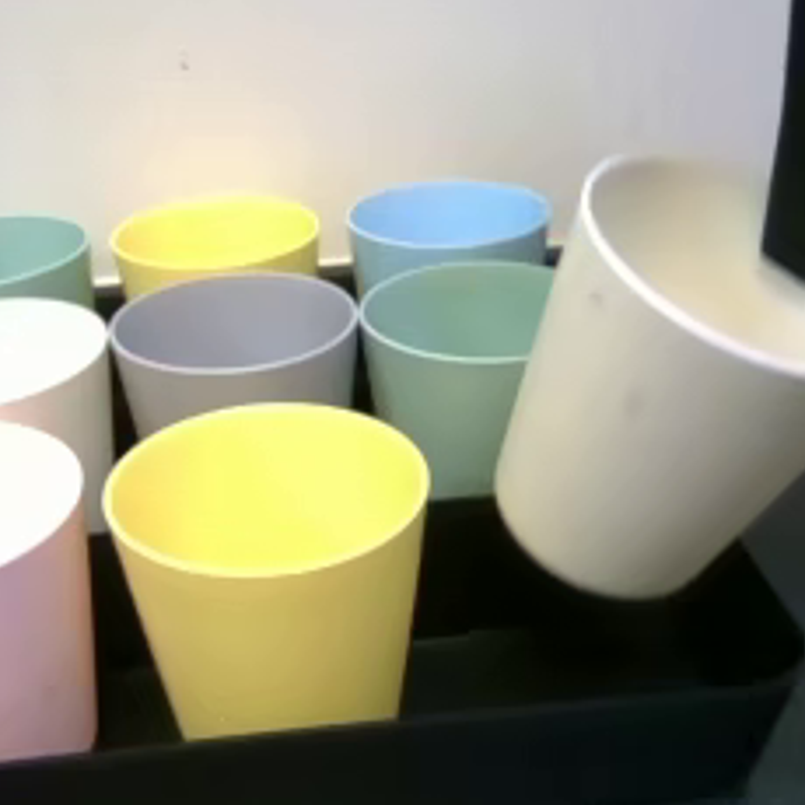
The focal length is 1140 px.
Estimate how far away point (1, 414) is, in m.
0.31
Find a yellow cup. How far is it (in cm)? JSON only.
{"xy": [267, 495], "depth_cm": 29.5}
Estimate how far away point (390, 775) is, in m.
0.27
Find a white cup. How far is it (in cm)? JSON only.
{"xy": [712, 362], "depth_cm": 21.5}
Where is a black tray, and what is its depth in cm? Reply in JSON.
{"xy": [642, 729], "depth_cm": 27.1}
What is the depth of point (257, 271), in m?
0.38
